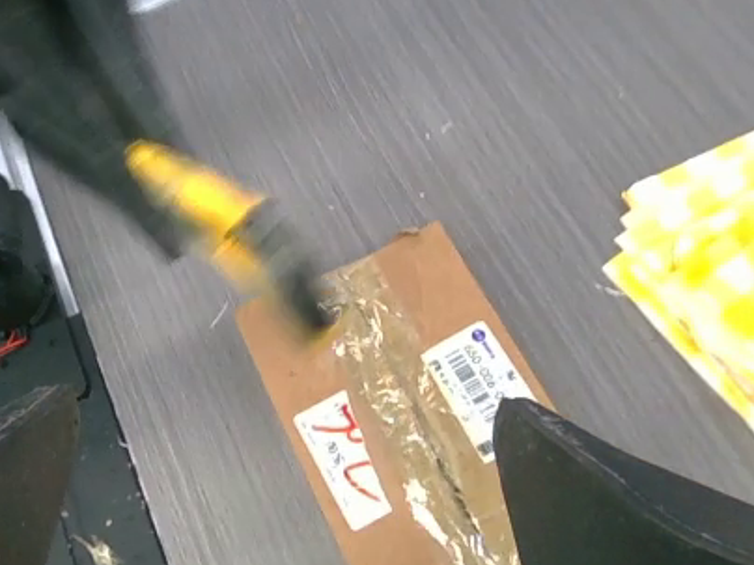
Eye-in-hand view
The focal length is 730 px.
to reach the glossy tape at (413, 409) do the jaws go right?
Yes
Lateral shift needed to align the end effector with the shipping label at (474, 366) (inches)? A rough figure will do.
About 4 in to the right.
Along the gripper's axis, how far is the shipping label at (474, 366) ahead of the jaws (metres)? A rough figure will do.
0.18 m along the approach axis.
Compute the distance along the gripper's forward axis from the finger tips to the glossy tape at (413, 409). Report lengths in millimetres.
Close to 156 mm.
